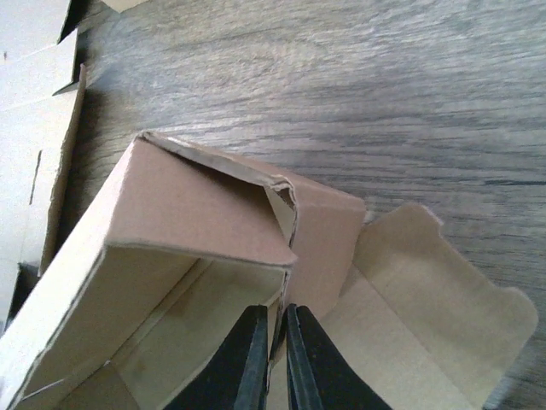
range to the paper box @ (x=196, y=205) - 9 cm
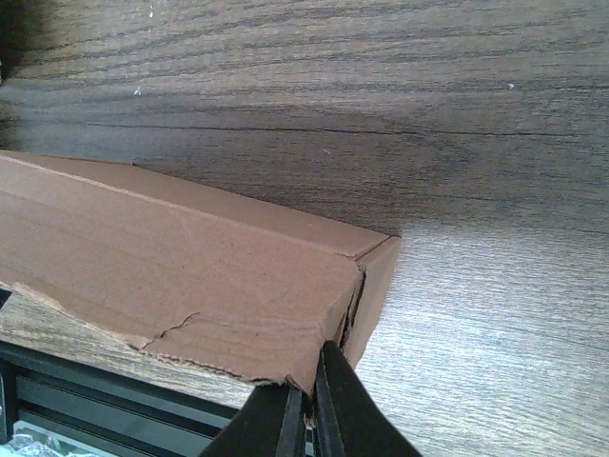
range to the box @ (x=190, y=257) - 10 cm
